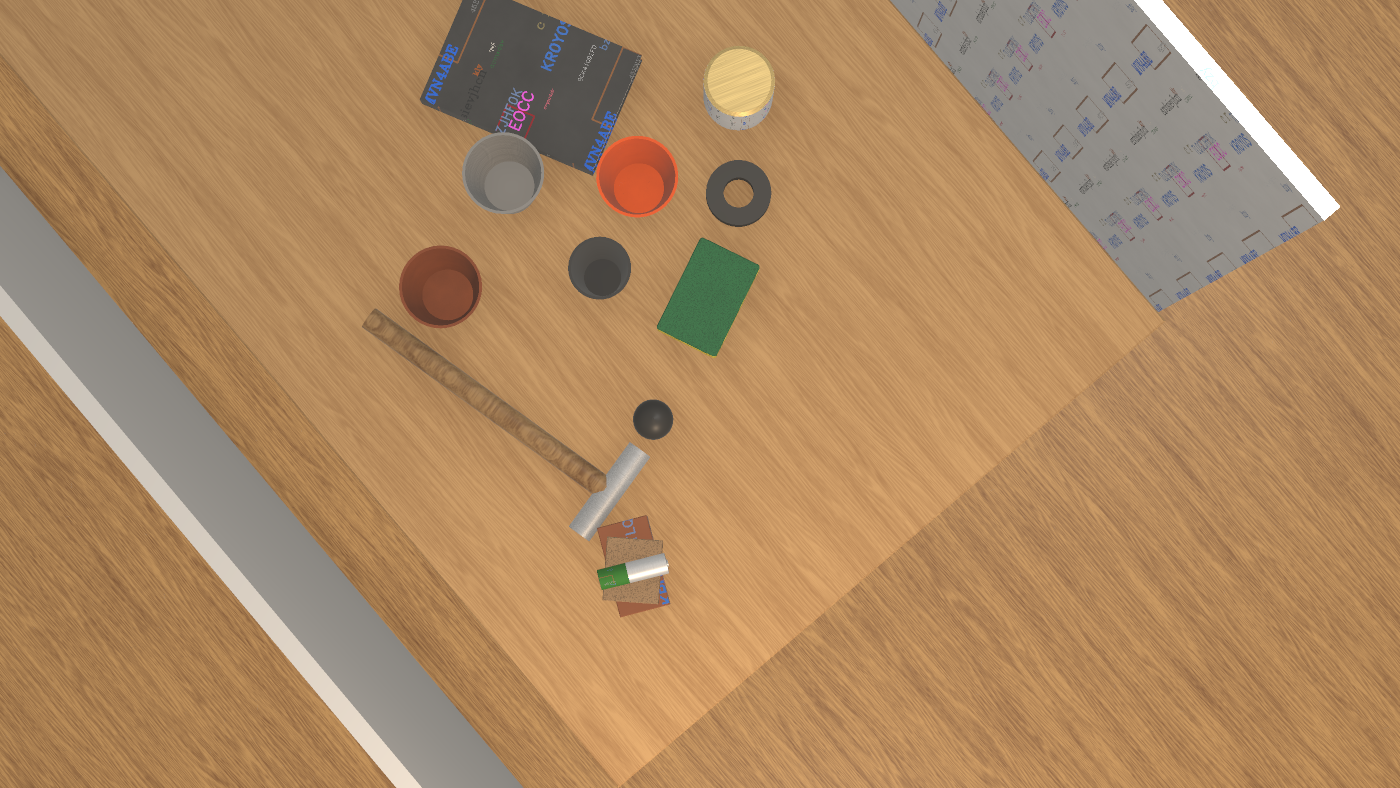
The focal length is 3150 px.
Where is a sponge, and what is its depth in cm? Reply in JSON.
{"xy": [708, 297], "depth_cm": 332.6}
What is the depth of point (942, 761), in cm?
412.1
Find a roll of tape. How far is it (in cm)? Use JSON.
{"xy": [746, 175], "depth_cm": 334.4}
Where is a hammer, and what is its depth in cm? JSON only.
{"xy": [519, 426], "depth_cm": 332.3}
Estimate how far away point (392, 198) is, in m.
3.361
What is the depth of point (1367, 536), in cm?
413.8
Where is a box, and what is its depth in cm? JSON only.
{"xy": [629, 553], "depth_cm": 317.4}
